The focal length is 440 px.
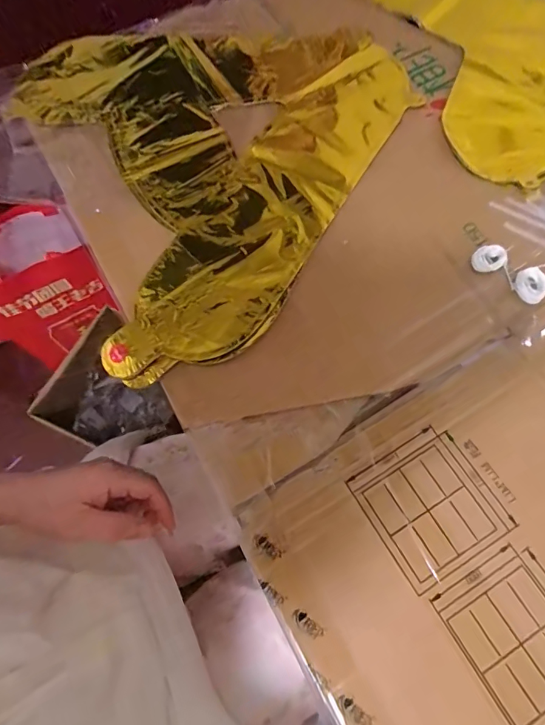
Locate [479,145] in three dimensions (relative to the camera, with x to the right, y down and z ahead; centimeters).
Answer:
(18.9, -19.9, 39.9)

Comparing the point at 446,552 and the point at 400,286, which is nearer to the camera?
the point at 446,552

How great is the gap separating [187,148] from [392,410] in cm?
30.9

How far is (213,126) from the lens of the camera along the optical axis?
1.395 ft

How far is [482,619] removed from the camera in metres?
0.272

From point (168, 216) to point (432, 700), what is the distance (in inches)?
15.77

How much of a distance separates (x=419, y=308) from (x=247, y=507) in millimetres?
199

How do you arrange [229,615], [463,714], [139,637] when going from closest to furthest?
[463,714] → [139,637] → [229,615]

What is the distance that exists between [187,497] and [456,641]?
255 millimetres

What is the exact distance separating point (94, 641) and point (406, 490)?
26.9 cm

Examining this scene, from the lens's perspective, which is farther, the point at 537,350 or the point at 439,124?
the point at 439,124

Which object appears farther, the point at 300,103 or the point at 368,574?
the point at 300,103

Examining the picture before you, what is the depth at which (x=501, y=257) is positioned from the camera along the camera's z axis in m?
0.358

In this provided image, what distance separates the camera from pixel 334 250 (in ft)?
1.214

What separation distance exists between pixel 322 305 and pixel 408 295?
6.9cm

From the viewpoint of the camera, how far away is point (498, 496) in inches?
11.65

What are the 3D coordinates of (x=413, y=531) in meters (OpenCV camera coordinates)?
(0.094, 0.112, 0.294)

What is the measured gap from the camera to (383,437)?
1.035 ft

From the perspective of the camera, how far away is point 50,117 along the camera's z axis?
0.462 m

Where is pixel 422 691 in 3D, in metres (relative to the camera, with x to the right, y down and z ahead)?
(0.089, 0.195, 0.264)

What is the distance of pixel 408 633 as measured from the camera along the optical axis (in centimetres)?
27.4

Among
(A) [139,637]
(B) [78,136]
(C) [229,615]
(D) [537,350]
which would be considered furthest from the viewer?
(B) [78,136]

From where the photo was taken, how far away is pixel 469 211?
381 mm
